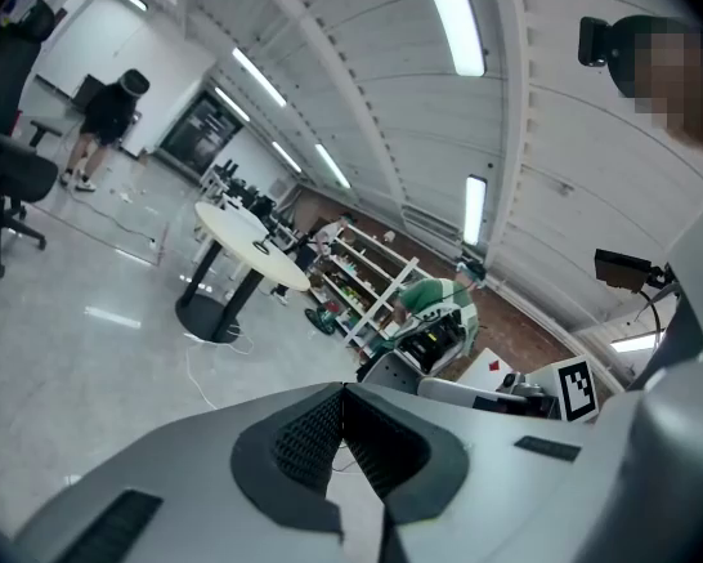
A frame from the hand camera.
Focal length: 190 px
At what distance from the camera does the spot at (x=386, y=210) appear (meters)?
about 4.901 meters
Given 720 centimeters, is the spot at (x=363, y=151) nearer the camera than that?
yes
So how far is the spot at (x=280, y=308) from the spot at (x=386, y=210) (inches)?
about 147.2 inches
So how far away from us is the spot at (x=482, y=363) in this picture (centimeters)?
about 245.2 centimeters
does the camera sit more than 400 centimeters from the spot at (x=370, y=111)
no
